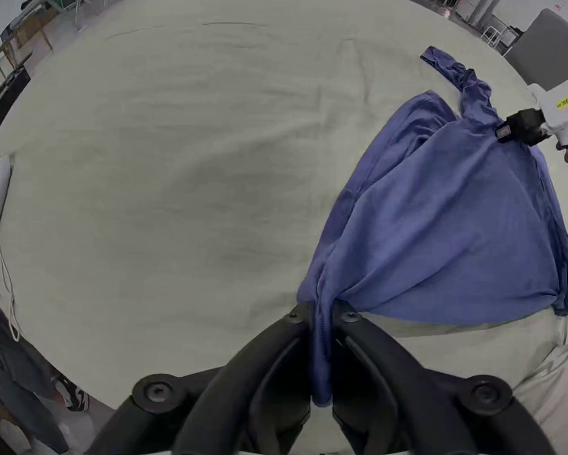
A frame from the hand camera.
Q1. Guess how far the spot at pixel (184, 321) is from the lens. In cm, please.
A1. Looks like 15.6cm.

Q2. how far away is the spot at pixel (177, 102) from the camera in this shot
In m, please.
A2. About 0.219m from the camera.

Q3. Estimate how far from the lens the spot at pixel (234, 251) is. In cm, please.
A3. I'd say 17.5cm.

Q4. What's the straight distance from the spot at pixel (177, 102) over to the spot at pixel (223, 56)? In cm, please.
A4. I get 10.8cm.

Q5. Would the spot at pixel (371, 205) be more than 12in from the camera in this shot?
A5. no

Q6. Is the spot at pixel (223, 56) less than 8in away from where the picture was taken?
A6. no

